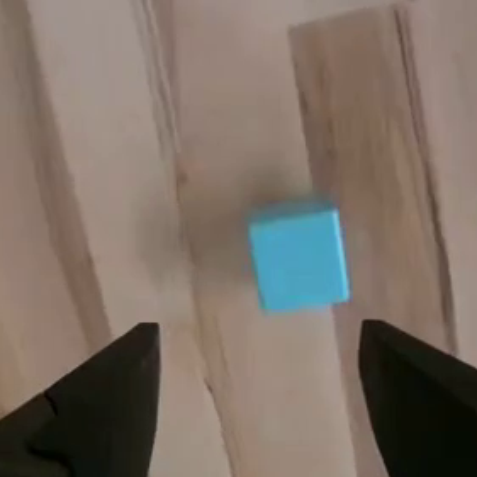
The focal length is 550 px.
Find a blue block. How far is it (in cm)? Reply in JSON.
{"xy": [296, 231], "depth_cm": 17.3}
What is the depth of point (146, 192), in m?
0.206
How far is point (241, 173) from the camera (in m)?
0.199
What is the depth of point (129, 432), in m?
0.081
